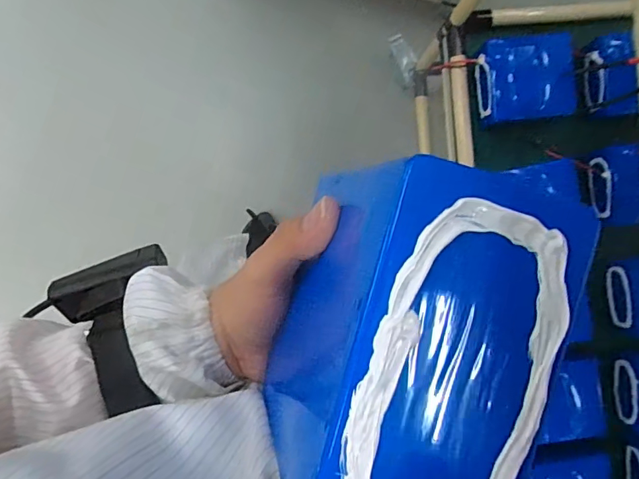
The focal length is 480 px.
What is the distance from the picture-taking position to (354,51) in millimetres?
1253

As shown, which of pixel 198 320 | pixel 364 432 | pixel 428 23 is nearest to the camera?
pixel 364 432

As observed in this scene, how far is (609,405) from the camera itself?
0.890m

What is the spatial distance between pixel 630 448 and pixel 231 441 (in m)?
0.917

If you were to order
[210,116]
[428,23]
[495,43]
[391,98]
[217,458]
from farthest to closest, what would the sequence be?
1. [210,116]
2. [391,98]
3. [428,23]
4. [495,43]
5. [217,458]

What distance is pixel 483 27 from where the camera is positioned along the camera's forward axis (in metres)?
0.870

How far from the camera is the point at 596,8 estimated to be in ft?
2.585

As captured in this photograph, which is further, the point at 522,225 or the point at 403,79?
the point at 403,79

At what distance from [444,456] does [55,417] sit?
20.0 cm

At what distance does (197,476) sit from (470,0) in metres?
0.818

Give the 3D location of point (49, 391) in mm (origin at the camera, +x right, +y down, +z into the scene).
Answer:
(-141, 79, 250)

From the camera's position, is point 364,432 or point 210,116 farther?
point 210,116

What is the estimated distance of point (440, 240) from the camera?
0.487 feet

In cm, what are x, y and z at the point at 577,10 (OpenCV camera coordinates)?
(43.6, -38.5, 80.7)

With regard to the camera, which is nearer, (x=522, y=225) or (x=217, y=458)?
(x=522, y=225)

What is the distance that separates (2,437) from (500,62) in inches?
33.00

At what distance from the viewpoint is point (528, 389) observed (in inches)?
6.33

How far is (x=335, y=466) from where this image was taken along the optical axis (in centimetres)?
15.1

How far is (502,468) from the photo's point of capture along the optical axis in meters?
0.161

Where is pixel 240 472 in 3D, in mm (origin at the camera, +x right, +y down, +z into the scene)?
(-38, 112, 230)

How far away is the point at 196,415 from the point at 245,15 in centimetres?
132.5

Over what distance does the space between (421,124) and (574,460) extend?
0.748m

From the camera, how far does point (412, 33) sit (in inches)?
45.43
